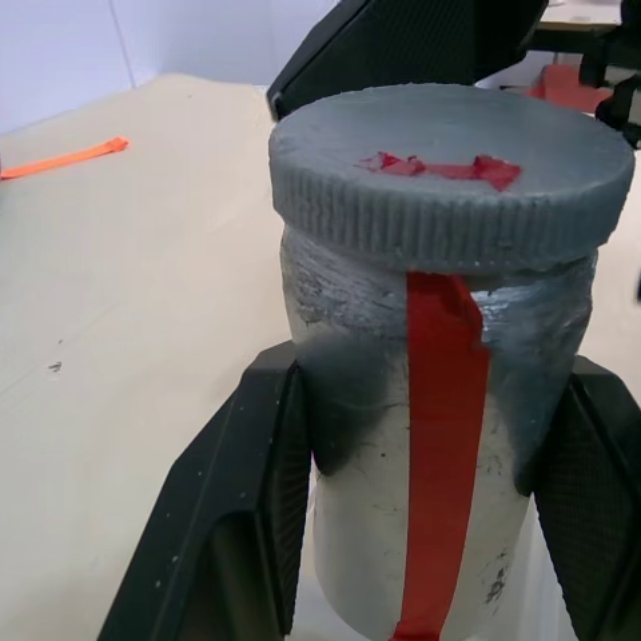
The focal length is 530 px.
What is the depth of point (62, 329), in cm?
32.2
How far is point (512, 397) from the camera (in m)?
0.07
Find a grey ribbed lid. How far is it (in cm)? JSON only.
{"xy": [426, 223], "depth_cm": 5.5}
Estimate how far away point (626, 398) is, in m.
0.07
